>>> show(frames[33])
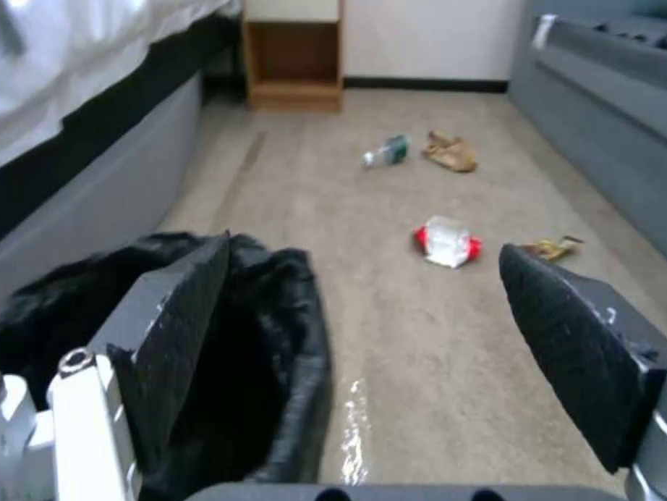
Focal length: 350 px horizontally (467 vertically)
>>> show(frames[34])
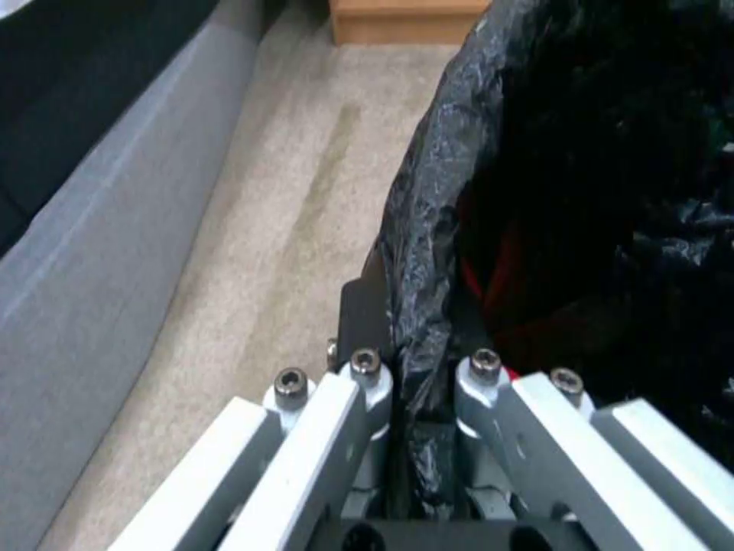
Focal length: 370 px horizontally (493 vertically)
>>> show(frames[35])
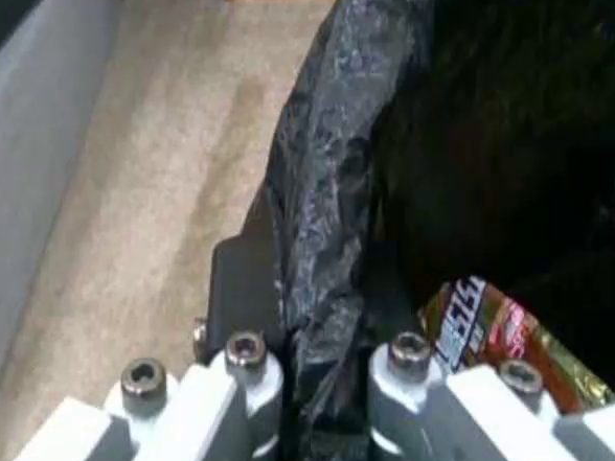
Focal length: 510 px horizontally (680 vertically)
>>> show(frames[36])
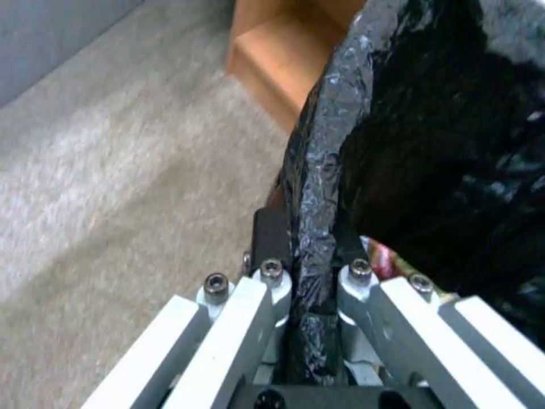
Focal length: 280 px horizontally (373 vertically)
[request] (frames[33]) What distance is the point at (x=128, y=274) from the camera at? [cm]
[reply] 33.1
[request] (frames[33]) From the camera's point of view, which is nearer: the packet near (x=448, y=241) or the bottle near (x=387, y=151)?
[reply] packet
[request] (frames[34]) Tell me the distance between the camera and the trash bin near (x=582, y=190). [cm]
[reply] 17.6
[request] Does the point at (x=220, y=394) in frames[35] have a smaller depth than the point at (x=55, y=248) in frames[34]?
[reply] yes
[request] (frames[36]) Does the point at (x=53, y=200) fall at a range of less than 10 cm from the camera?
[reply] no
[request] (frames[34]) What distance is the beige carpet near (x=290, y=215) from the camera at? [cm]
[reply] 61.4
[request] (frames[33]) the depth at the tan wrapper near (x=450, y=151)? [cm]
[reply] 114.9
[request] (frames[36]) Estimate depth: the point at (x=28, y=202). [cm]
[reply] 35.4
